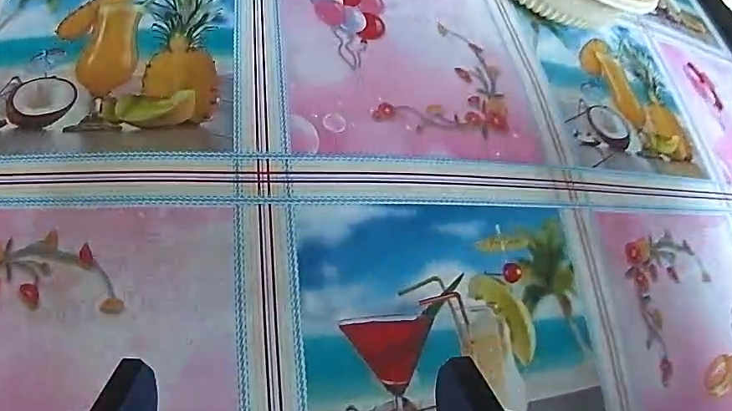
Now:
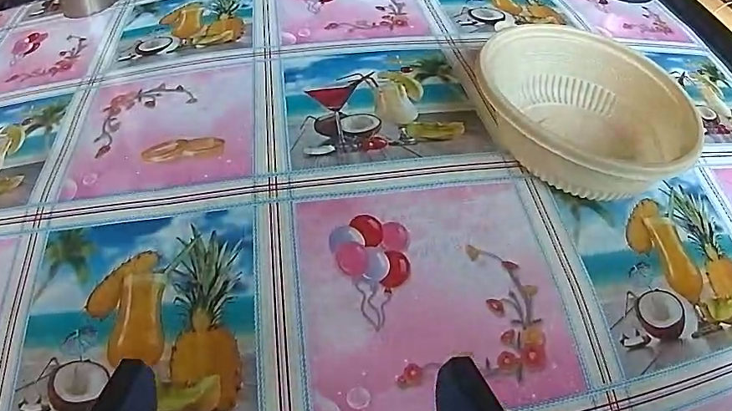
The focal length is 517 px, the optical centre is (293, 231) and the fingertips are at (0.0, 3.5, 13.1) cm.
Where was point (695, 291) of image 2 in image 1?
[639, 121]
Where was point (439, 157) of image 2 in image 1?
out of view
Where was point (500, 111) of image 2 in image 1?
out of view
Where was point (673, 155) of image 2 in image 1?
out of view
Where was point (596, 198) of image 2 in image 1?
[555, 19]
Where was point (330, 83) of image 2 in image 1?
out of view
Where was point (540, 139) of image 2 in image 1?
out of view
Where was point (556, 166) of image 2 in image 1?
out of view
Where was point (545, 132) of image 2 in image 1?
out of view
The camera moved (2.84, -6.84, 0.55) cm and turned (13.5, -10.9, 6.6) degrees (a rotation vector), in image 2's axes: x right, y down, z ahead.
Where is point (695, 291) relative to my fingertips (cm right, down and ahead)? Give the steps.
Same point in image 1: (639, 121)
Lens distortion: too large to triangulate
Estimated depth: about 21.6 cm
Right of the camera: about 21.8 cm
Down from the camera: about 3.3 cm
Offset = (right, down, depth) - fingertips = (21.8, 3.3, 21.6) - (0.0, 3.5, 13.1) = (21.8, -0.2, 8.5) cm
Between the fingers? no
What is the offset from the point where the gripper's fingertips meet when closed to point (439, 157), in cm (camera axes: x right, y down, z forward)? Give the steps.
Same point in image 1: out of view, so can't triangulate
Estimated depth: about 28.7 cm
Right of the camera: about 8.4 cm
Down from the camera: about -4.2 cm
Offset = (right, down, depth) - fingertips = (8.4, -4.2, 28.7) - (0.0, 3.5, 13.1) = (8.4, -7.7, 15.6) cm
Between the fingers? no
